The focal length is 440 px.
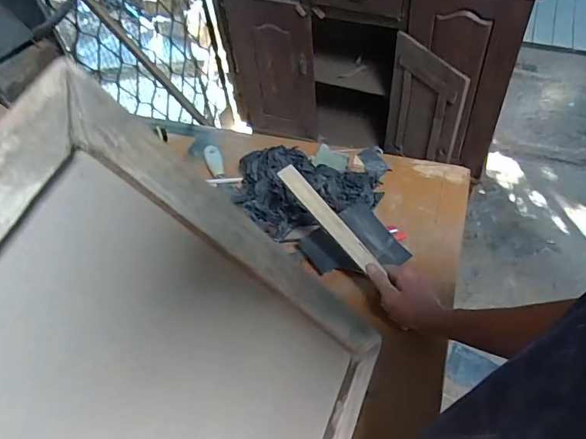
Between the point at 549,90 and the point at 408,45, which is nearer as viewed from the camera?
the point at 408,45

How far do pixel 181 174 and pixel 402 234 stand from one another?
562 mm

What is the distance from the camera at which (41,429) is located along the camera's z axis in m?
0.20

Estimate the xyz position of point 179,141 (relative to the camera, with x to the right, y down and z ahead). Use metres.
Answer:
(-0.235, -0.163, 0.956)

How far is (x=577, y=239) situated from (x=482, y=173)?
1.440ft

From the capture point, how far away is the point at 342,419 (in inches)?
12.99

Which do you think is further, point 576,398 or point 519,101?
point 519,101

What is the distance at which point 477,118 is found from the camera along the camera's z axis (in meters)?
1.52

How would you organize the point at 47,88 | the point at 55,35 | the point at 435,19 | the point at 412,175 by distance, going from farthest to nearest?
the point at 435,19, the point at 55,35, the point at 412,175, the point at 47,88

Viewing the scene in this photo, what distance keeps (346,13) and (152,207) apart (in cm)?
130.5

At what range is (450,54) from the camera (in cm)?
131.1

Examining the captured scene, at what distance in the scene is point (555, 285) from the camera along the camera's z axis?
1473 mm

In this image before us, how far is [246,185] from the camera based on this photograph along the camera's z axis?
0.82m

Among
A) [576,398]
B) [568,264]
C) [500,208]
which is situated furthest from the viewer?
[500,208]

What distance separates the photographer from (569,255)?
155.0cm

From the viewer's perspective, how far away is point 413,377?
581mm

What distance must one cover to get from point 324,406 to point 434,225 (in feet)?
1.62

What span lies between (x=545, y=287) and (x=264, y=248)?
1.54 metres

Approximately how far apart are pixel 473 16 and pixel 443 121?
0.968 ft

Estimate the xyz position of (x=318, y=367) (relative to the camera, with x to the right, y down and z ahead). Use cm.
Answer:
(1.9, 10.8, 32.0)

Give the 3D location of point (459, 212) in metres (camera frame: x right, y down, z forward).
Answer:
(0.297, -0.012, 0.760)

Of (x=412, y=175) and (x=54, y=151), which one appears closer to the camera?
(x=54, y=151)

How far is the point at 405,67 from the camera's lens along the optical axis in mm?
1339
